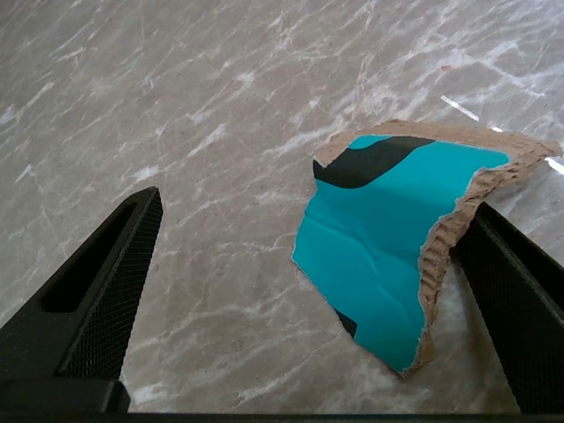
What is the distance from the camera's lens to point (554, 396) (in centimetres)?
8.1

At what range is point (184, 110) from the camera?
0.213 metres

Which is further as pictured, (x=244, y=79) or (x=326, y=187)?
(x=244, y=79)

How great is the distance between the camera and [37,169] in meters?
0.258

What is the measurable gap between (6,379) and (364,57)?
171mm

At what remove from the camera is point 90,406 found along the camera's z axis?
0.059 m

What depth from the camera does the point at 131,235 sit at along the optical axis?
3.99 inches

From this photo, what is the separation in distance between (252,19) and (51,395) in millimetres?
207

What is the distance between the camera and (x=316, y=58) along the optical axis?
0.607ft

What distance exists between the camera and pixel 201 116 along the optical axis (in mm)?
205

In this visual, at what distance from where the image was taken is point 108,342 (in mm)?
85

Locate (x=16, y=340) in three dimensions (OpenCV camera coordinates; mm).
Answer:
(-51, 25, 70)

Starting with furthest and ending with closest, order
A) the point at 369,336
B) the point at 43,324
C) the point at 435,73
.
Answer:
the point at 435,73
the point at 369,336
the point at 43,324

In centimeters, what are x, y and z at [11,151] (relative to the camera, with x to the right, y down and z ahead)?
(-20.6, -4.5, 28.2)

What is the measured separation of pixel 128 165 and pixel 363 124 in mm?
134

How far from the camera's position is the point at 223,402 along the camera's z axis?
0.481ft

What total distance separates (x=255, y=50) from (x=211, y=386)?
166 millimetres

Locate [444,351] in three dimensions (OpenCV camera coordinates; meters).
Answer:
(0.051, 0.044, 0.121)

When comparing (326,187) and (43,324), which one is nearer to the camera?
(43,324)

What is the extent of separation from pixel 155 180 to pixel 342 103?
0.105 metres

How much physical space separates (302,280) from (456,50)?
4.41 inches

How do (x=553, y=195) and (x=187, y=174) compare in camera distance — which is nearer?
(x=553, y=195)

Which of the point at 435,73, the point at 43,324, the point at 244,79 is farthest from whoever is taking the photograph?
the point at 244,79
